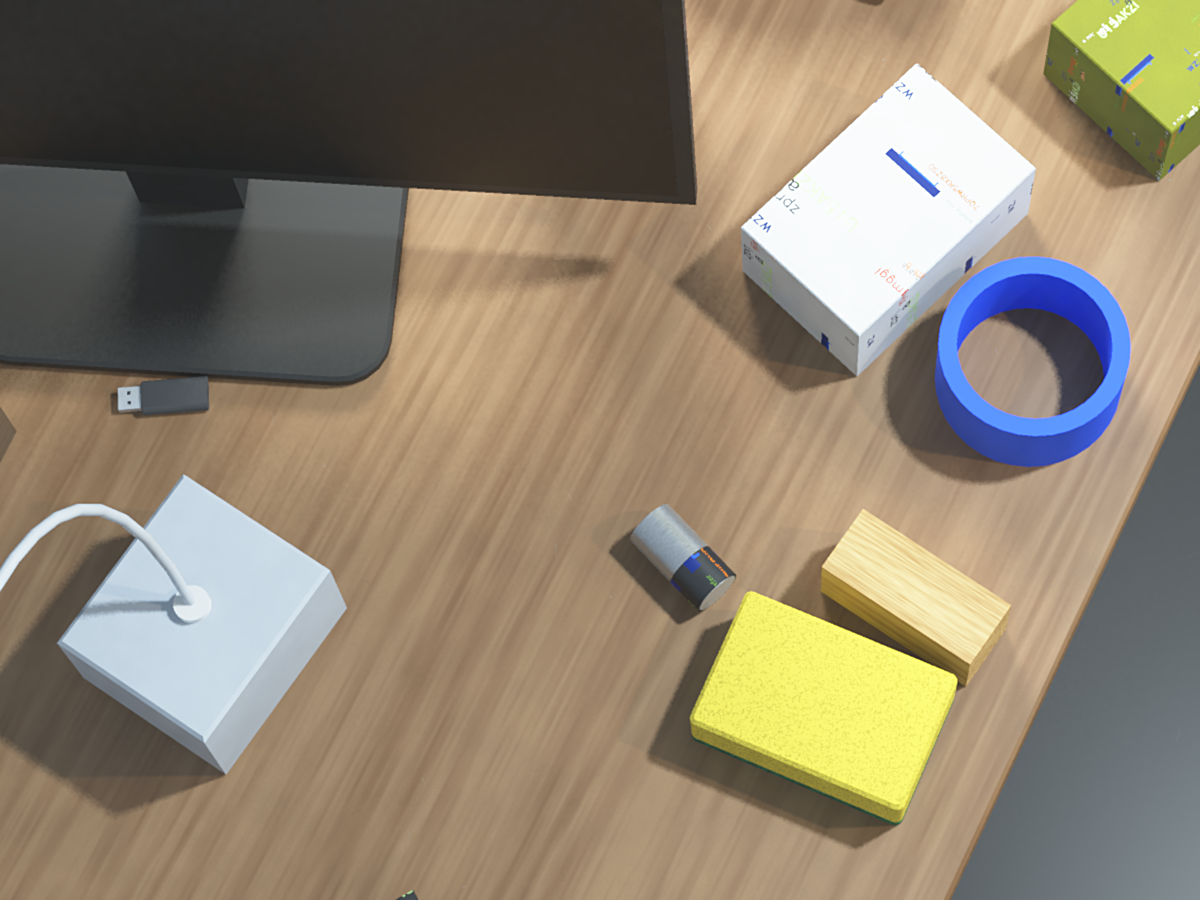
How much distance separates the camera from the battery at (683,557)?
5.5 feet
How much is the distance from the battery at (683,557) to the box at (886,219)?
0.6 feet
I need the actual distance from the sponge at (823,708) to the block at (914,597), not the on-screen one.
0.2 feet
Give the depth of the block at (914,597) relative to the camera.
5.4 feet
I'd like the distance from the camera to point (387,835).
5.5 feet
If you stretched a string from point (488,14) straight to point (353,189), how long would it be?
0.9 feet
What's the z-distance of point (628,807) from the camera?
5.5 feet
